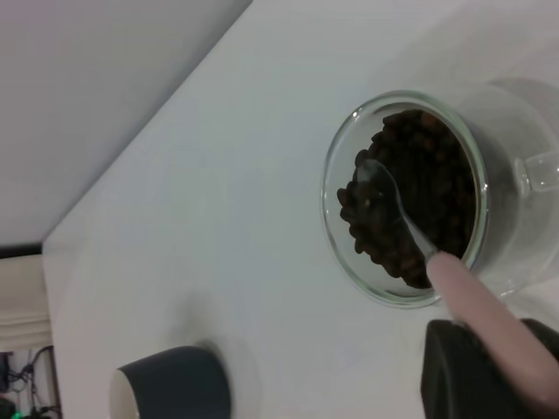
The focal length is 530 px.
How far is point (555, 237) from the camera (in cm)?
24.4
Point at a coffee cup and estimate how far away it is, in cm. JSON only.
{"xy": [506, 139], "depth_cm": 26.0}
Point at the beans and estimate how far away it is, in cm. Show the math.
Position in the image: (429, 192)
Edge pixels: (371, 260), (456, 138)
Size in pixels = sqrt((456 - 371)^2 + (260 - 138)^2) = 149 px
Actual size: about 6.5 cm
Depth = focal length * actual size / size in pixels = 530 * 6.5 / 149 = 23.1 cm
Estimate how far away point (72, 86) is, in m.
0.511
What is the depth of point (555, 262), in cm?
24.4
